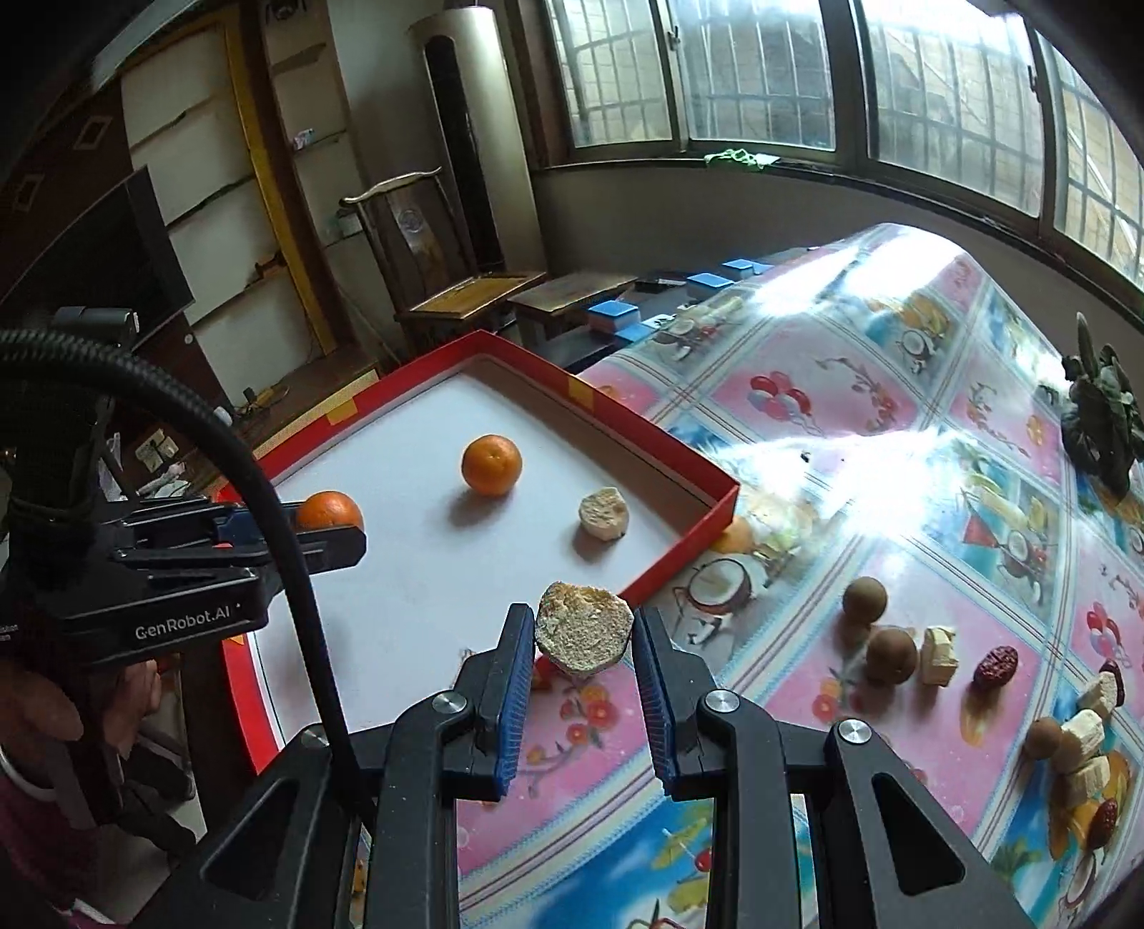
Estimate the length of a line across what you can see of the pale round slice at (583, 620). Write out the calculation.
Real size ~ 2.5 cm
Edges: (571, 677), (591, 588)
Size in the image = sqrt((591 - 571)**2 + (677 - 588)**2) = 91 px
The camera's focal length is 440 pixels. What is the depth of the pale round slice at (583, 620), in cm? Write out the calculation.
Depth = focal length * real size / size in the image = 440 * 2.5 / 91 = 12.1 cm
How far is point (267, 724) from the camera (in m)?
0.161
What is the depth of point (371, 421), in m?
0.324
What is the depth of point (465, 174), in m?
1.328
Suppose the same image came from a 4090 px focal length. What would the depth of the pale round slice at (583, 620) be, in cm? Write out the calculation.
Depth = focal length * real size / size in the image = 4090 * 2.5 / 91 = 112.4 cm
